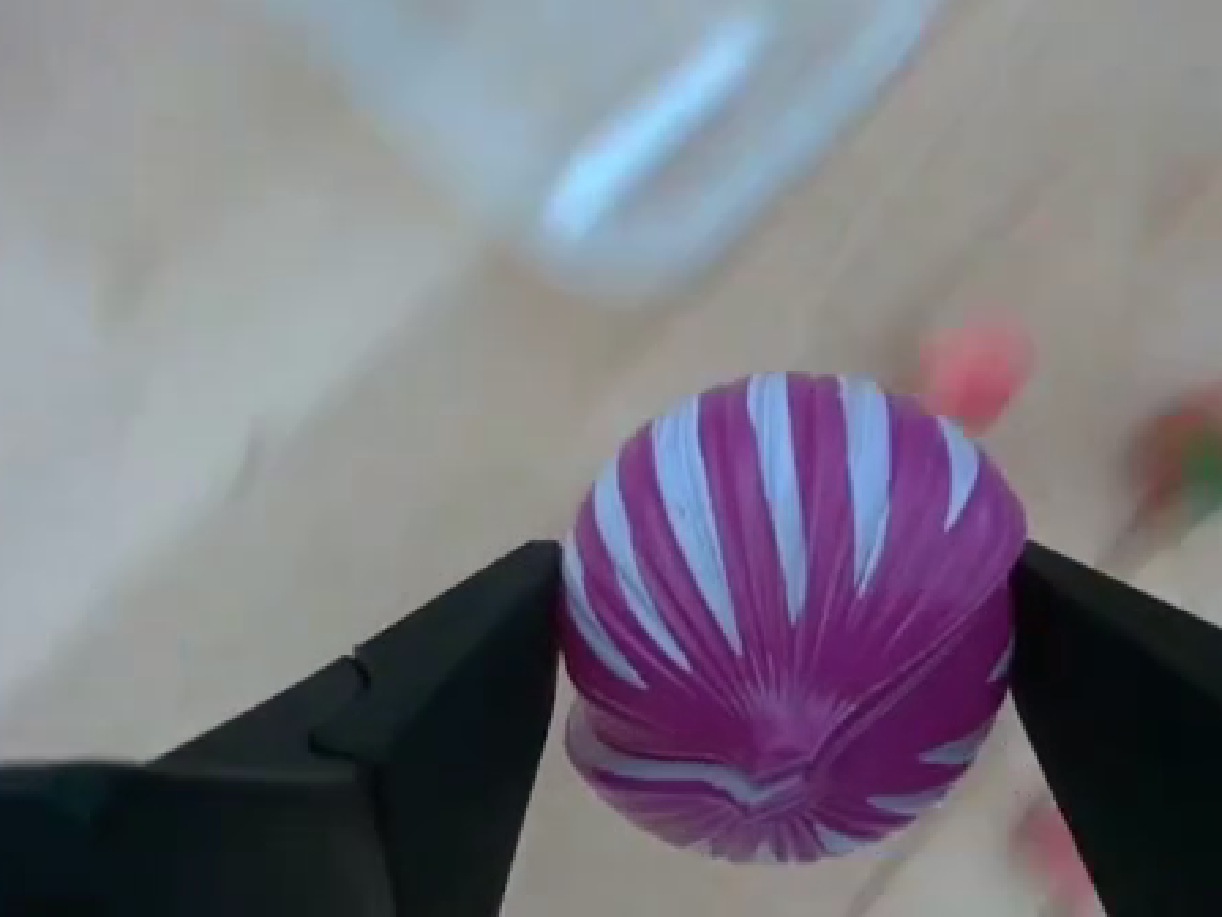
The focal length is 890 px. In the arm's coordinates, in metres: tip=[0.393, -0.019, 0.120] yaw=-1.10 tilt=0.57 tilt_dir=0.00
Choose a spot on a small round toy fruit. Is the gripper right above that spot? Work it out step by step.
Small round toy fruit: at (789, 615)
Spot straight below the gripper: (789, 587)
Gap right in the image ≈ -0.008 m
Gap up in the image ≈ -0.003 m
Image right, in the arm's axes = (cos(yaw), sin(yaw)) = (cos(-1.10), sin(-1.10)) = (0.454, -0.891)
Image up, in the arm's axes = (-sin(yaw), cos(yaw)) = (0.891, 0.454)
Move = gap right * image right + gap up * image up = -0.008 * (0.454, -0.891) + (-0.003) * (0.891, 0.454) = (-0.006, 0.006) m
New position = tip + move = (0.393, -0.019) + (-0.006, 0.006) = (0.387, -0.013) m
Distance to move = sqrt((-0.006)^2 + 0.006^2) = 0.008 m
Lined up (within 0.02 m)? 0.008 < 0.02, so yes
